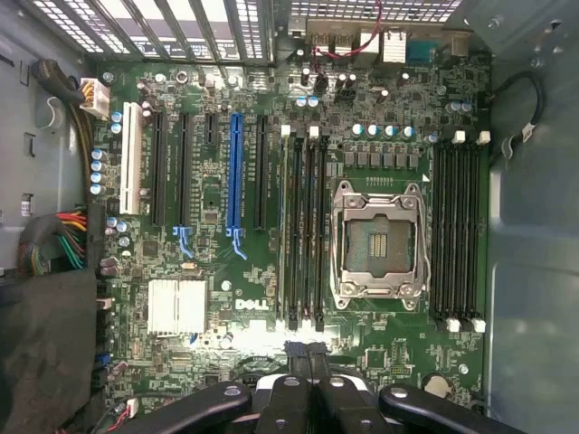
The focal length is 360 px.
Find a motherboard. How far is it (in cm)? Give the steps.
Pixel: (296, 201)
Endpoints: (107, 222), (485, 229)
Span in pixels = √((485 − 107)² + (229 − 222)²) = 378 px
Actual span ≈ 30.7 cm
Depth = focal length × actual span ÷ span in pixels = 360 × 30.7 ÷ 378 = 29.2 cm
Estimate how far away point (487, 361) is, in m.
0.290
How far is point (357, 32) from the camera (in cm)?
26.9
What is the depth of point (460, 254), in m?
0.290
